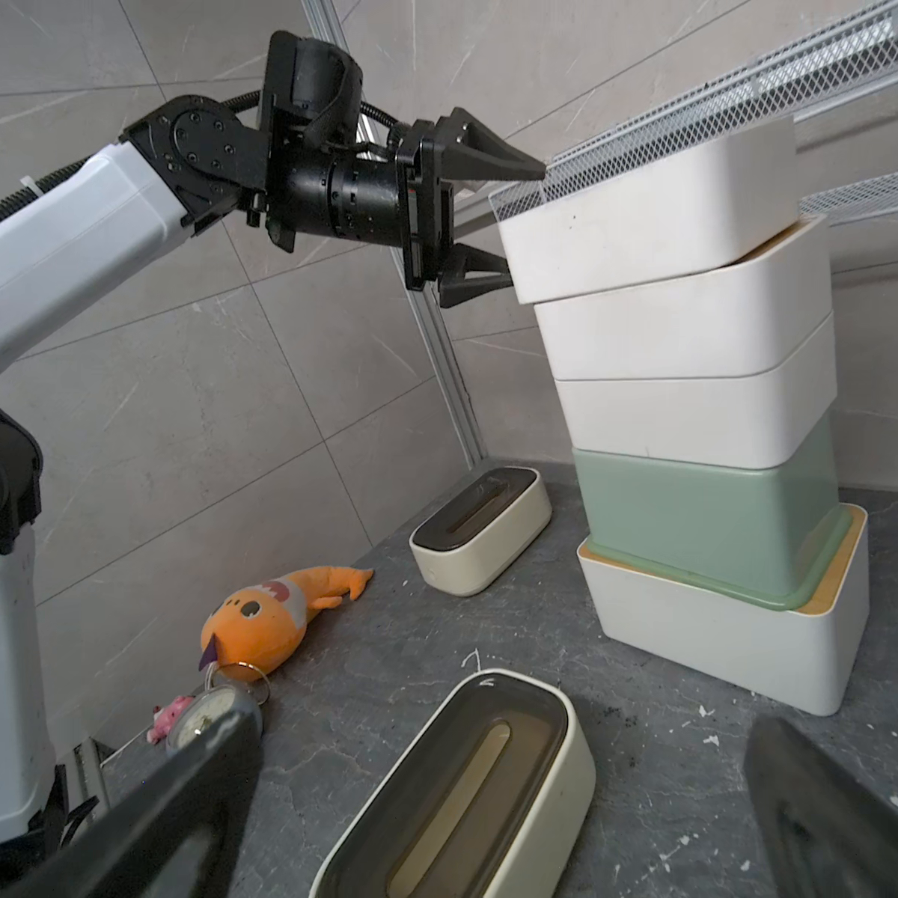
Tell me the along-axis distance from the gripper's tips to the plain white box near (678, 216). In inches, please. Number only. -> 9
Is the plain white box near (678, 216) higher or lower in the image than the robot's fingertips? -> higher
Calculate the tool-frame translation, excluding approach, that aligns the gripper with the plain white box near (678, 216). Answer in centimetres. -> right by 9, up by 7
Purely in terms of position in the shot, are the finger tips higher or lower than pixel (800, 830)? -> higher
